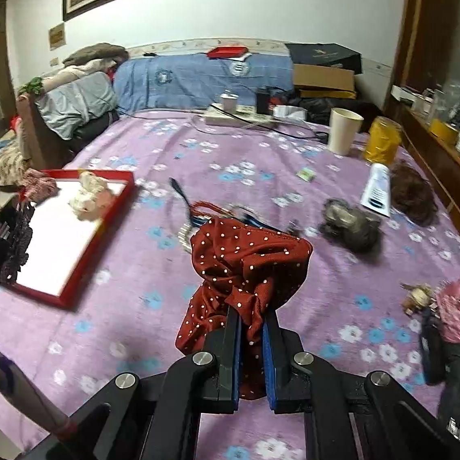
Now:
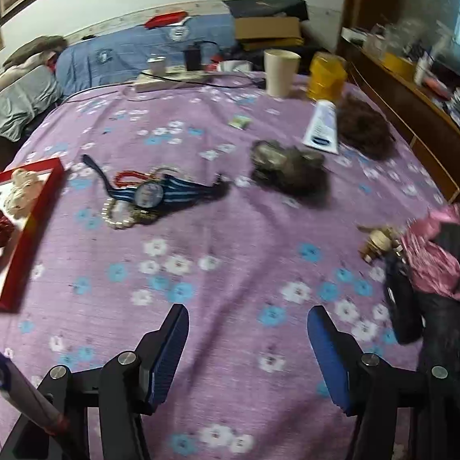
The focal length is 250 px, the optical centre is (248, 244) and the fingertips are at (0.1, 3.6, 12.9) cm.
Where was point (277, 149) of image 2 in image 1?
[348, 209]
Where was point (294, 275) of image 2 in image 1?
[350, 319]
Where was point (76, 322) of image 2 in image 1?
[143, 333]
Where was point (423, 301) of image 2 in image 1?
[449, 350]
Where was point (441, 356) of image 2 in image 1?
[459, 395]
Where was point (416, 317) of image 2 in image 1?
[442, 364]
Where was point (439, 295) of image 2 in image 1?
out of view
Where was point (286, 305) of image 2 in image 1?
[342, 344]
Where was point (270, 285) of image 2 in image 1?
[330, 325]
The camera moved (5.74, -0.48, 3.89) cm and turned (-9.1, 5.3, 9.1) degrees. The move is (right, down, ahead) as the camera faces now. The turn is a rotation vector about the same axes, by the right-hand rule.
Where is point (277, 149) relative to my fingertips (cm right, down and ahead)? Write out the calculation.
Match in image 1: (348, 209)
Lens distortion: too large to triangulate
Depth ~ 26.5 cm
Right of the camera ~ 3.3 cm
Down from the camera ~ -10.8 cm
From the fingertips = (right, down, depth) - fingertips = (3.3, -10.8, 26.5) - (0.1, 3.6, 12.9) = (3.2, -14.4, 13.6) cm
Between the fingers? no
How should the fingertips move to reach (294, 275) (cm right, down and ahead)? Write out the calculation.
Match in image 1: (350, 319)
Lens distortion: too large to triangulate
Depth ~ 25.2 cm
Right of the camera ~ 4.8 cm
Down from the camera ~ 3.1 cm
From the fingertips = (right, down, depth) - fingertips = (4.8, 3.1, 25.2) - (0.1, 3.6, 12.9) = (4.7, -0.5, 12.3) cm
Between the fingers? no
